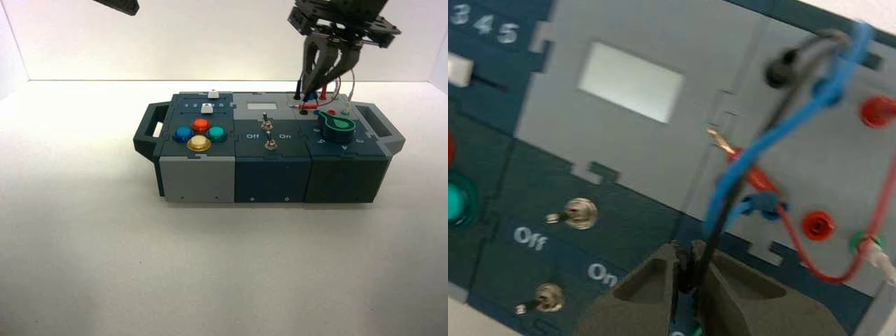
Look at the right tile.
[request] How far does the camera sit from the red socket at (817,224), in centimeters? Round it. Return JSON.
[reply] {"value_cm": 18}
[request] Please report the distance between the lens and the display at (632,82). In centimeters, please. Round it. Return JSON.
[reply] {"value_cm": 19}
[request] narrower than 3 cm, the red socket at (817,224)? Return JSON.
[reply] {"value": true}
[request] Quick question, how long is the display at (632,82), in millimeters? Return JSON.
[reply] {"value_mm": 51}
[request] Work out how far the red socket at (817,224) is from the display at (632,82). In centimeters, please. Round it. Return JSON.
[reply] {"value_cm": 11}
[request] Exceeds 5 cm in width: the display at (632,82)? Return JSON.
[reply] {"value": false}
